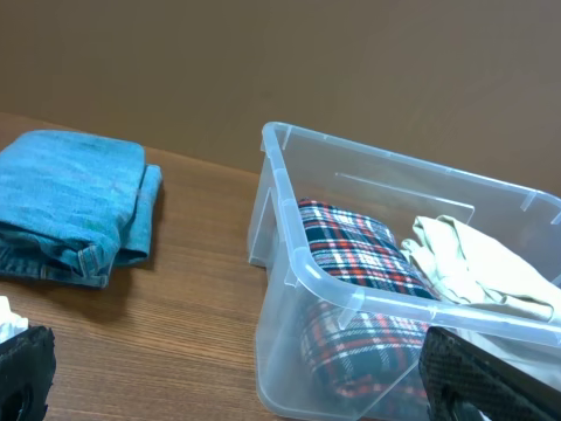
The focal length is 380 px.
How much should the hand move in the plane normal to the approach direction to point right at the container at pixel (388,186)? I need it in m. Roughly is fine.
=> right by 0.18 m, then down by 0.10 m
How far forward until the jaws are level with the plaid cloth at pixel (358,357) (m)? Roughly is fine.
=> about 0.10 m
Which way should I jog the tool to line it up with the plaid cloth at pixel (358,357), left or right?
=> right
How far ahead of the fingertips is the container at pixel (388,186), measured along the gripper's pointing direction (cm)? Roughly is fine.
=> about 35 cm
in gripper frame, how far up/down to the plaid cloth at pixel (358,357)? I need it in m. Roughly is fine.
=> down by 0.11 m
